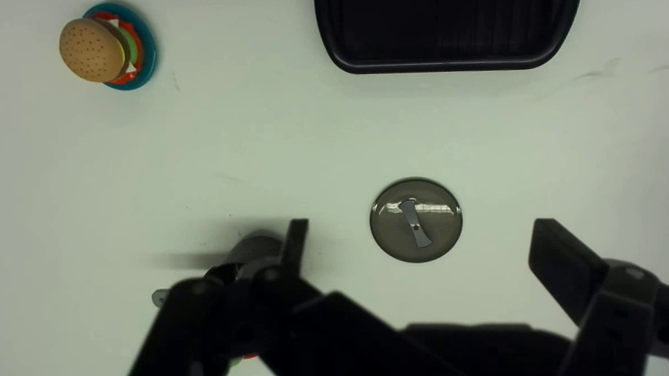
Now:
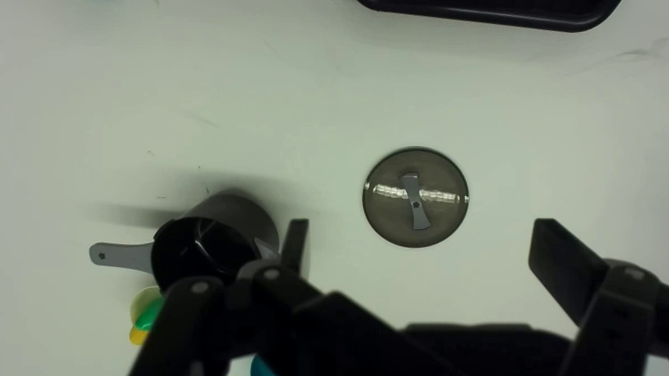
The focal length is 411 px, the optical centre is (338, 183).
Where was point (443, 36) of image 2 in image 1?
[418, 83]
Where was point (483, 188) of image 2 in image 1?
[474, 206]
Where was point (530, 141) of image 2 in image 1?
[508, 161]
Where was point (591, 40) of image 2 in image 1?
[548, 70]
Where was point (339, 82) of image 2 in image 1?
[336, 132]
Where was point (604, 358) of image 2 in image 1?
on the gripper
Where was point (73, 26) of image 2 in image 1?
[113, 115]
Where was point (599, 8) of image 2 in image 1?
[549, 47]
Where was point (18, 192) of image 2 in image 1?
[87, 252]
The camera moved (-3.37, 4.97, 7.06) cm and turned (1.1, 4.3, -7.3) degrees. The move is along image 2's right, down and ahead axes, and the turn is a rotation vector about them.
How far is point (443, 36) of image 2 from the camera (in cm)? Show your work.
Same point in image 1: (418, 83)
Lens distortion: small
Corrected for the turn = (418, 83) rotated by (-1.1, -4.3, 7.3) degrees = (397, 101)
Disparity in y = 101 - 36 = 65 px
Pixels from centre = 101 - 183 = -82 px
Depth = (focal length · move down - pixels from centre · move ahead) / disparity = (411 · 4.97 - (-82) · 7.06) / 65 = (2042.67 - (-578.92)) / 65 = 2621.59 / 65 = 40.3 cm
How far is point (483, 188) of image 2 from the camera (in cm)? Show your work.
Same point in image 1: (474, 206)
Lens distortion: small
Corrected for the turn = (474, 206) rotated by (-1.1, -4.3, 7.3) degrees = (436, 228)
Disparity in x = 436 - 483 = -47 px
Pixels from centre = 436 - 338 = 98 px
Depth = (focal length · move right - pixels from centre · move ahead) / disparity = (411 · (-3.37) - 98 · 7.06) / (-47) = (-1385.07 - 691.88) / (-47) = -2076.95 / (-47) = 44.2 cm
